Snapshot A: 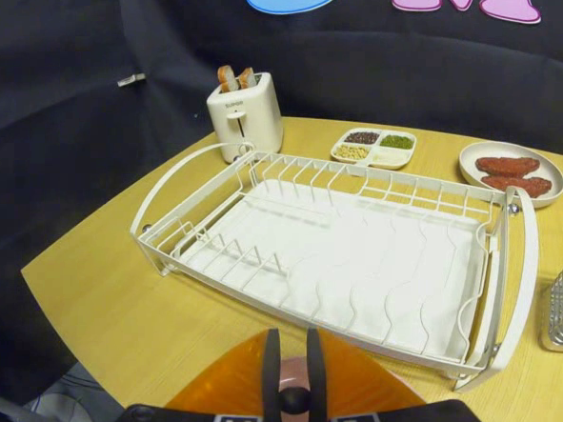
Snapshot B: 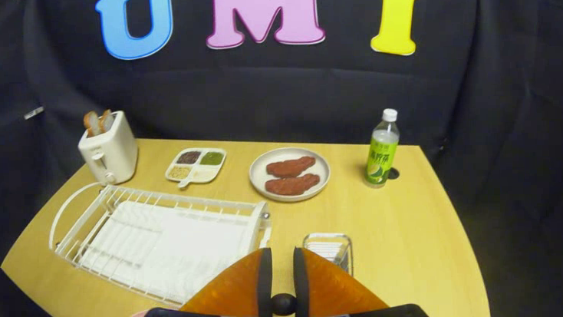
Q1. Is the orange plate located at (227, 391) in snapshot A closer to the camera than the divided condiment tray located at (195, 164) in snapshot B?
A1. yes

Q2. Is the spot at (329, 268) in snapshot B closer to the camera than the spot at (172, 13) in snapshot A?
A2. yes

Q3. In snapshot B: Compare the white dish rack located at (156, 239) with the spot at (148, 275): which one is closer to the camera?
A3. the spot at (148, 275)

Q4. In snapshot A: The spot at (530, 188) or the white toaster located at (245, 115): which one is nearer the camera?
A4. the spot at (530, 188)

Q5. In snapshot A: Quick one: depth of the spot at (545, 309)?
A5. 225 millimetres

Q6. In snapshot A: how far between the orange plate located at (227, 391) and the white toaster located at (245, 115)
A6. 533 millimetres

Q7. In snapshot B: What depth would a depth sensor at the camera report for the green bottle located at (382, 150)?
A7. 504 millimetres

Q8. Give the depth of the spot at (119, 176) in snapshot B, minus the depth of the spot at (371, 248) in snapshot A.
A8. 232 millimetres

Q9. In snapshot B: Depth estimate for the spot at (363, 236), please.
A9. 454 millimetres

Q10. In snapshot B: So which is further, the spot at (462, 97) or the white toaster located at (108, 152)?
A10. the spot at (462, 97)

